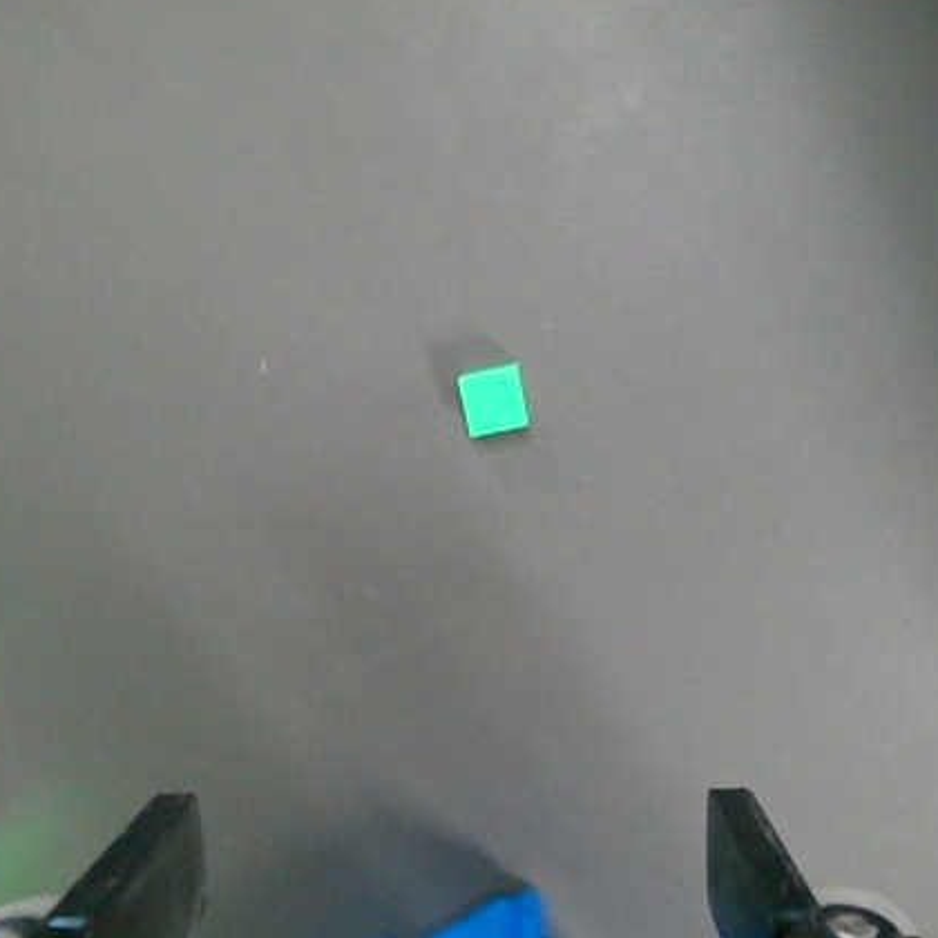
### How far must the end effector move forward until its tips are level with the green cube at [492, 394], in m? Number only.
0.374

